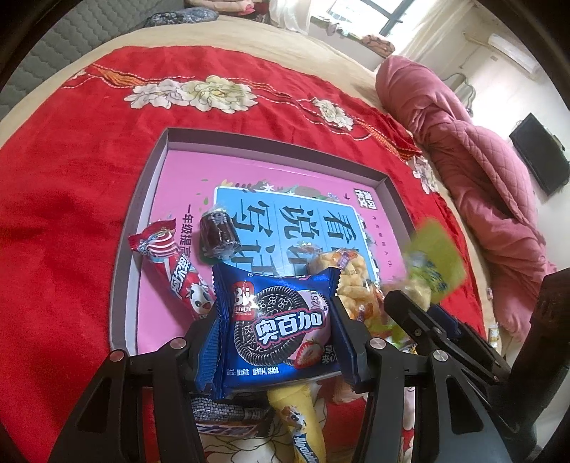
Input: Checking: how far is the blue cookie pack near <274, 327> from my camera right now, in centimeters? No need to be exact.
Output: ~10 centimeters
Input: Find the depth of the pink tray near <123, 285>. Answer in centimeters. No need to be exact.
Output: ~11 centimeters
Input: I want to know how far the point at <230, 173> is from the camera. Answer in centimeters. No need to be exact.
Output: ~22 centimeters
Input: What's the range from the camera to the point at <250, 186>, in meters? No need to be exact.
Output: ~0.22 meters
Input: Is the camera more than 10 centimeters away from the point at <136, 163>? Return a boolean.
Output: true
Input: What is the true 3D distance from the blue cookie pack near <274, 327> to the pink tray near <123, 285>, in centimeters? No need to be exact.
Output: ~10 centimeters
